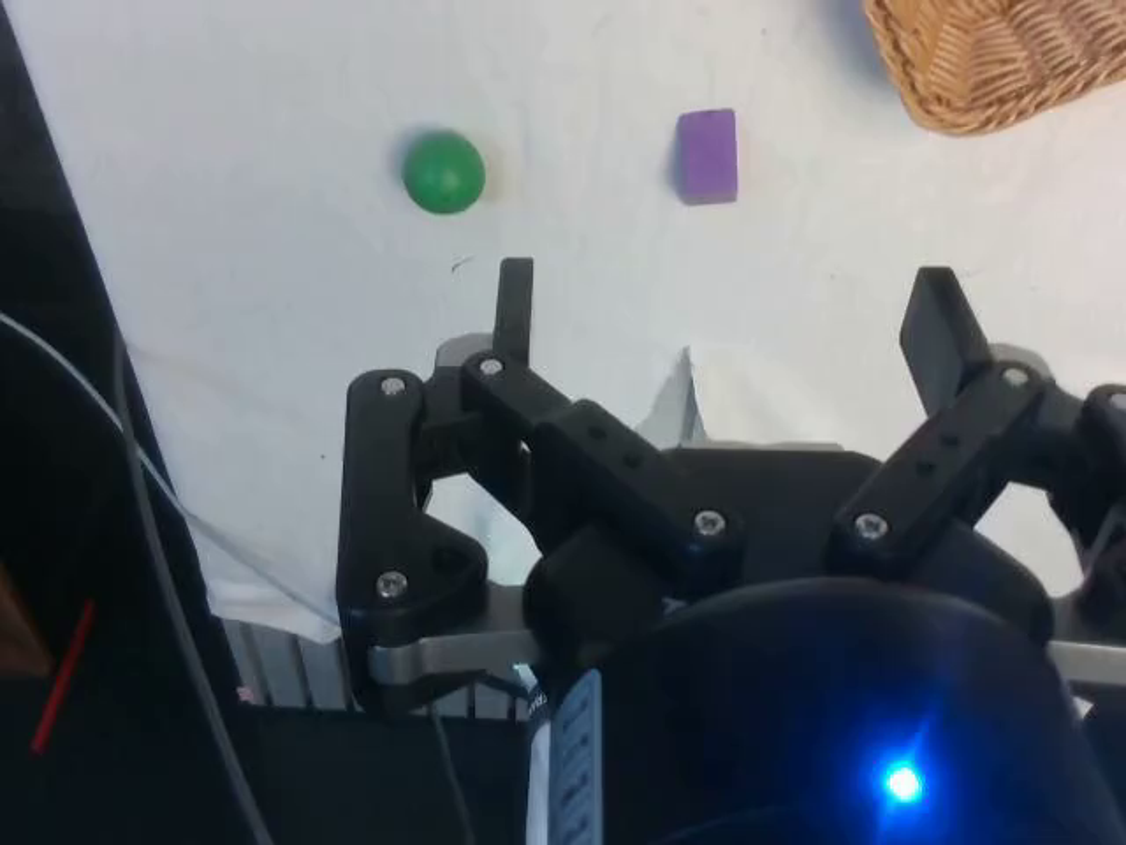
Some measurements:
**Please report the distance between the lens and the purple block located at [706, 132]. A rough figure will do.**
approx. 56 centimetres

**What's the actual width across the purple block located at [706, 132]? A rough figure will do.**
approx. 3 centimetres

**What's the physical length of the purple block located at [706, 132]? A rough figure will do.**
approx. 5 centimetres

